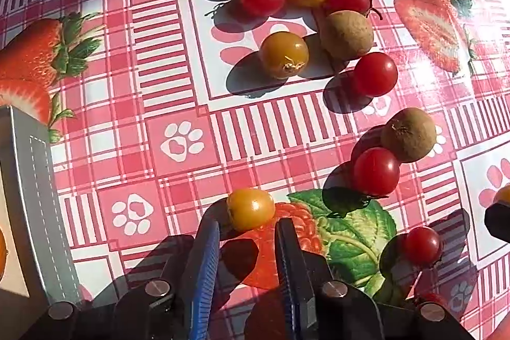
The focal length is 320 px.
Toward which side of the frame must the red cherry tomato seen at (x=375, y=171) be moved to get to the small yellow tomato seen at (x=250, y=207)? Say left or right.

Left

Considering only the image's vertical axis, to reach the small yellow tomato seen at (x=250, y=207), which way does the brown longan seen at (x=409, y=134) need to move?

Down

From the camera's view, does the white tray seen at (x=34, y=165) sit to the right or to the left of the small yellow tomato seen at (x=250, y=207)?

Left

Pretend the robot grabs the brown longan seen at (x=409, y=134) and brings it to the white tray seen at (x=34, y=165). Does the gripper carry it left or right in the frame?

Left

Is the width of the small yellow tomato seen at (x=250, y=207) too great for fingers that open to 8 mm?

Yes

